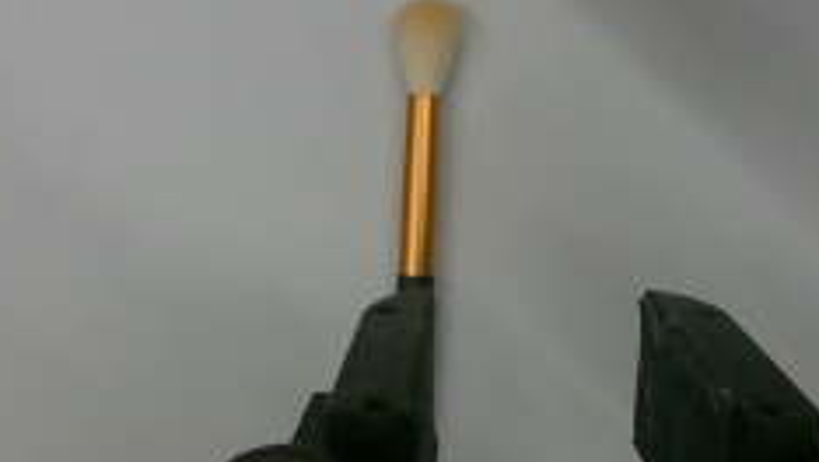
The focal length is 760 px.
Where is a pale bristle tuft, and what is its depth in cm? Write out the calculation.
Position in the image: (428, 19)
Edge pixels: (400, 45), (456, 45)
Size in pixels = 456 - 400 = 56 px
True size ~ 1.1 cm
Depth = focal length * true size / size in pixels = 760 * 1.1 / 56 = 14.9 cm
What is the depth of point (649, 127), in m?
0.149
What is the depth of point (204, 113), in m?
0.153
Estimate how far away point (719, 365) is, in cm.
8.0
